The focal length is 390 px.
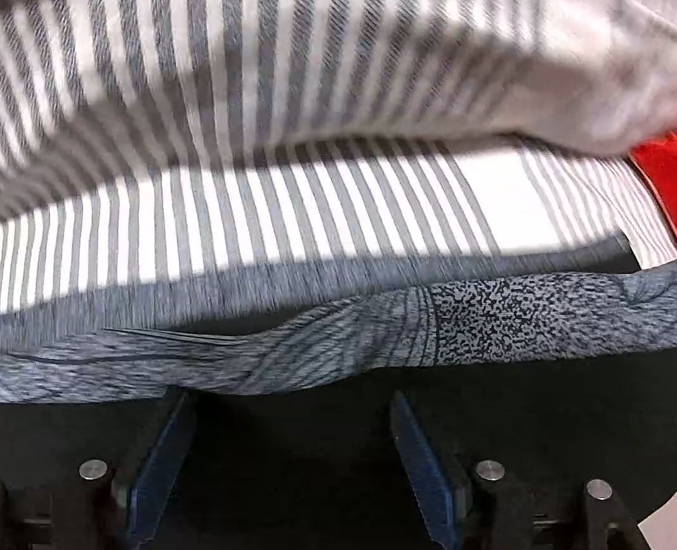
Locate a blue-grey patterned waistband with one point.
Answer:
(479, 320)

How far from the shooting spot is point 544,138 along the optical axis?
0.275 m

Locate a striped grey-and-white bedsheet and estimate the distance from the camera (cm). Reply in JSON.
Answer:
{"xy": [302, 212], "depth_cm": 23.3}

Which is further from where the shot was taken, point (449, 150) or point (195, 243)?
point (449, 150)

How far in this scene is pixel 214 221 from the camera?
0.225m

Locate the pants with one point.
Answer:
[289,467]

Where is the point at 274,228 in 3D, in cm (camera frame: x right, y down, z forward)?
(-3.7, -2.7, 22.7)

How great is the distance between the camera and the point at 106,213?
21.9 centimetres

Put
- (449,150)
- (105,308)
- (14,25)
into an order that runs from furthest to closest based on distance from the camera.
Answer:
(449,150), (105,308), (14,25)

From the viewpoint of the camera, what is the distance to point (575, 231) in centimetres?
26.1

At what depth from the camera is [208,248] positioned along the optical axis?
218mm

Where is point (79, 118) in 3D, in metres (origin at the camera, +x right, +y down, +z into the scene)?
(-0.132, -0.085, 0.160)

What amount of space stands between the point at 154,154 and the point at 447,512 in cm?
23.5

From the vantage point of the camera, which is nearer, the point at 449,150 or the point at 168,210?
the point at 168,210

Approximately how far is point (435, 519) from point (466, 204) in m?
0.215

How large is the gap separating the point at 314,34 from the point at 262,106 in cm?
5.1

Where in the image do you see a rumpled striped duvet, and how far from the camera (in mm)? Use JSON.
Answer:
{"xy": [224, 47], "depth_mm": 152}

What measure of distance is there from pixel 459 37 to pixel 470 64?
0.071ft

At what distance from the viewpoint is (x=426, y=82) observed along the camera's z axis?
0.630ft

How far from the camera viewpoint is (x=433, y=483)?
0.078 metres

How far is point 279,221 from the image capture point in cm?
22.9
